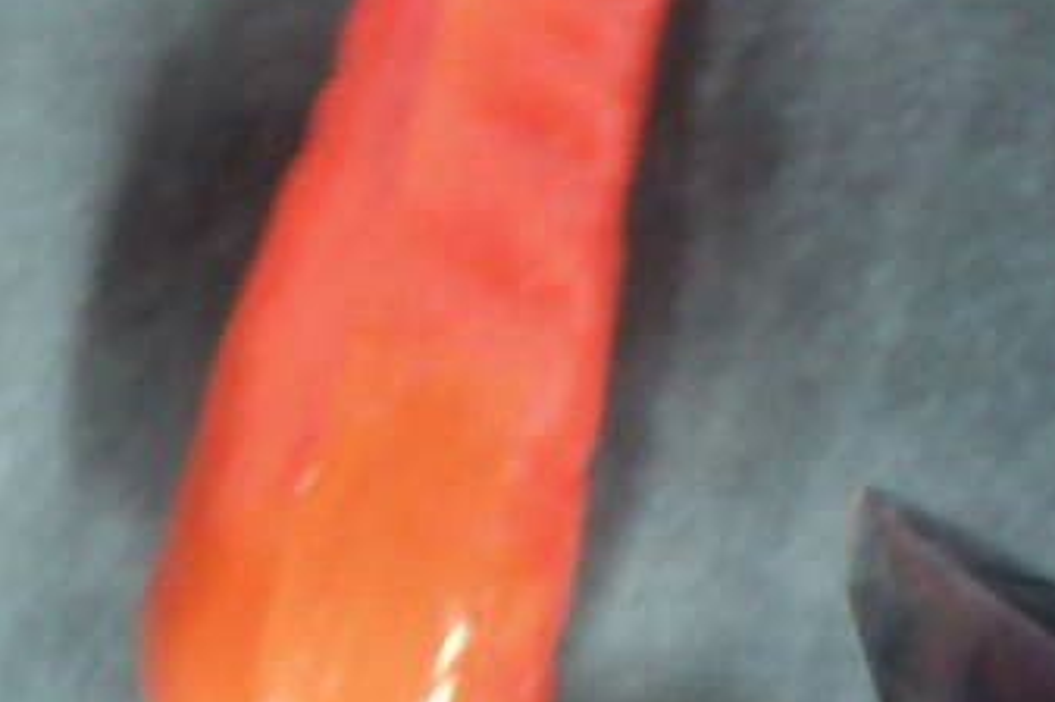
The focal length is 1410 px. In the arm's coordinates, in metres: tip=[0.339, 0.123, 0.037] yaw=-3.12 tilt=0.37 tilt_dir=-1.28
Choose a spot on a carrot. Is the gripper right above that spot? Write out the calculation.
Carrot: at (439, 264)
Where the gripper would land: (368, 528)
Error right in the image: about 0.007 m
Error up in the image: about 0.026 m
Image right, in the arm's axes = (cos(yaw), sin(yaw)) = (cos(-3.12), sin(-3.12)) = (-1.000, -0.022)
Image up, in the arm's axes = (-sin(yaw), cos(yaw)) = (0.022, -1.000)
Move = error right * image right + error up * image up = 0.007 * (-1.000, -0.022) + 0.026 * (0.022, -1.000) = (-0.006, -0.026) m
Target = tip + move = (0.339, 0.123) + (-0.006, -0.026) = (0.333, 0.097) m
Length of the move = sqrt((-0.006)^2 + (-0.026)^2) = 0.027 m
Lined up (within 0.02 m)? 0.027 >= 0.02, so no
